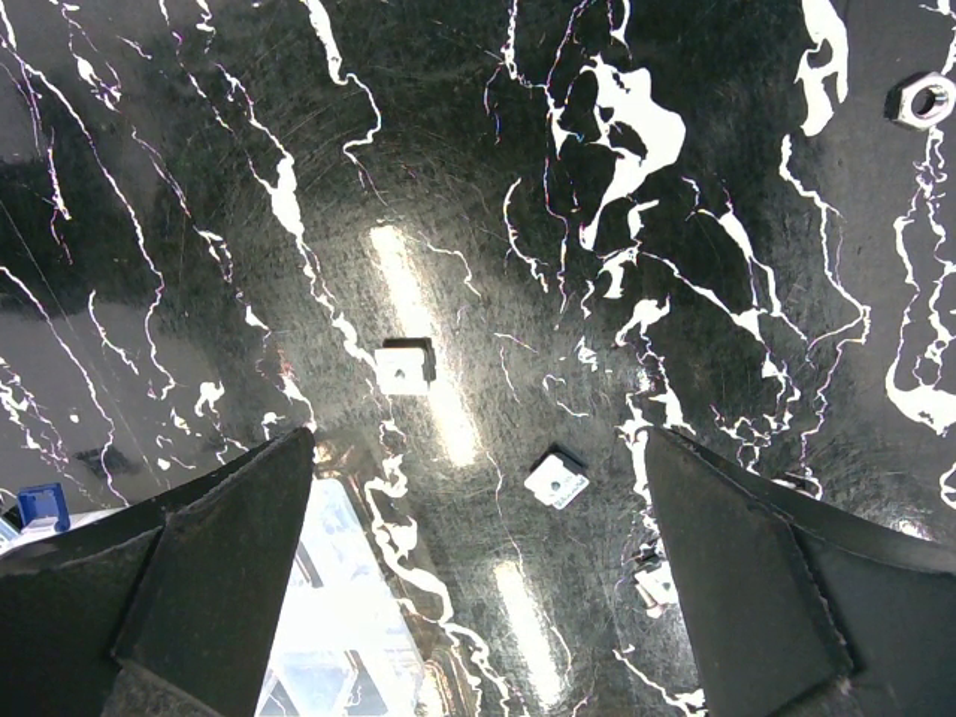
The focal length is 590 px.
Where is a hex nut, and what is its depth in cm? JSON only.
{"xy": [920, 103], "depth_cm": 16.4}
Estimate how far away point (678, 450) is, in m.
0.125
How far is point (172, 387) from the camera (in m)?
0.263
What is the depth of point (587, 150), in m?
0.187
